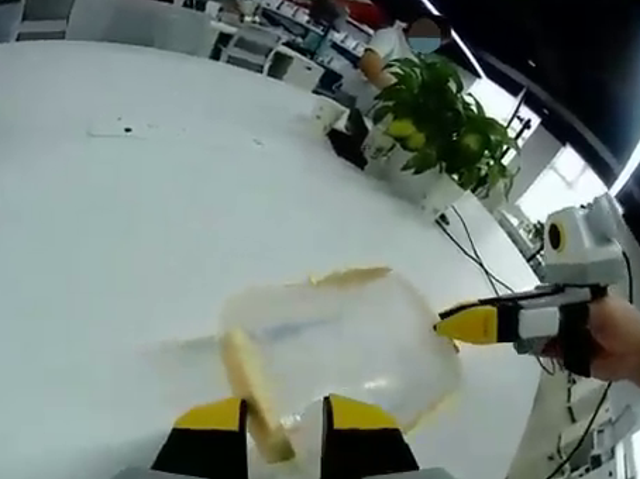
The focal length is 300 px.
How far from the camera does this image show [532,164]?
398.6 centimetres

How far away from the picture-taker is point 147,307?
0.591ft

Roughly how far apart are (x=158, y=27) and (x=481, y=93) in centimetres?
609.6

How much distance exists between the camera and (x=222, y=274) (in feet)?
0.79

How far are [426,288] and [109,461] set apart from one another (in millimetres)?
429

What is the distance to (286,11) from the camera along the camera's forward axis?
4.25m

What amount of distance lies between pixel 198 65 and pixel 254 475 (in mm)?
888

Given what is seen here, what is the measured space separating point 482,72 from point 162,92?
6464mm

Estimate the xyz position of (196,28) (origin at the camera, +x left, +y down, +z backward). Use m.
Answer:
(0.363, -0.684, -0.714)

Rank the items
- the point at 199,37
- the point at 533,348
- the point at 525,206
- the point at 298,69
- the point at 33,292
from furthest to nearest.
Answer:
the point at 525,206
the point at 298,69
the point at 199,37
the point at 533,348
the point at 33,292

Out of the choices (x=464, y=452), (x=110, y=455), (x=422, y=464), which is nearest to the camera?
(x=110, y=455)

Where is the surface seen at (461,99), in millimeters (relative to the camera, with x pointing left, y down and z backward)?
(-307, -300, -533)

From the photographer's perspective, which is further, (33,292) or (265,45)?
(265,45)

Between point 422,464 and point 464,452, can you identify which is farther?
point 464,452

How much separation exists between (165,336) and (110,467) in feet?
0.32

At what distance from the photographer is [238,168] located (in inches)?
14.87

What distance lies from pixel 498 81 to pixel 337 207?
6.26m

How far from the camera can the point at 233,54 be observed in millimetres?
2458

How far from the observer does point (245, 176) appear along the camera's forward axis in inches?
14.59

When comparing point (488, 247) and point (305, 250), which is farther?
point (488, 247)

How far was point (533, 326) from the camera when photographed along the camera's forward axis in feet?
0.53

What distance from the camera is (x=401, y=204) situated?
2.050 ft

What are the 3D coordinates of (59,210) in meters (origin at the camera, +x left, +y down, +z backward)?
(0.220, -0.031, -0.183)
